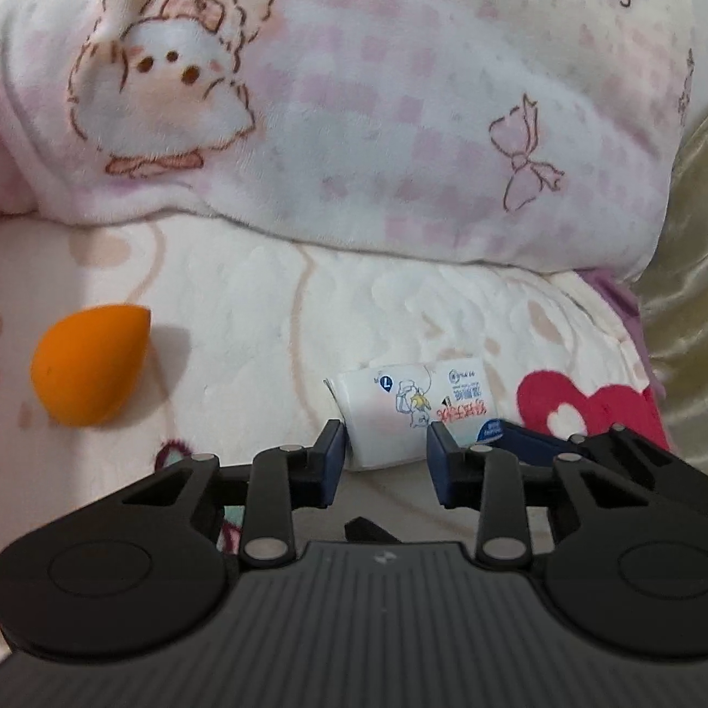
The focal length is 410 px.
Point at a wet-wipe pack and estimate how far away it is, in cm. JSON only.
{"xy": [416, 409], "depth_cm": 16.6}
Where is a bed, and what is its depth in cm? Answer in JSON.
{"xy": [280, 305], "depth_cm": 19.3}
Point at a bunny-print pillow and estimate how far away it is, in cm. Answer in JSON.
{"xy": [378, 136], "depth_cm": 19.6}
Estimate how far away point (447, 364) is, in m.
0.180
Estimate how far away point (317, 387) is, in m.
0.181
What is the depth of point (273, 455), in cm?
10.0
